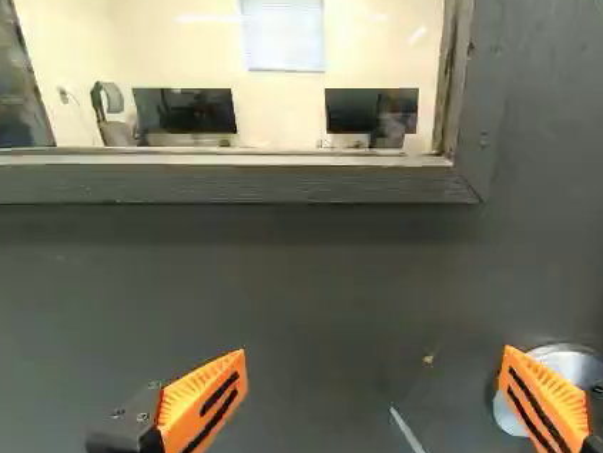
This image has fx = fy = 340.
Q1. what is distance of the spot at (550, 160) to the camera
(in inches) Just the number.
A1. 6.9

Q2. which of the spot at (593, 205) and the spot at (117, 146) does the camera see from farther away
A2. spot at (117, 146)

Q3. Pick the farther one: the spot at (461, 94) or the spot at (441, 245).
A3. spot at (441, 245)

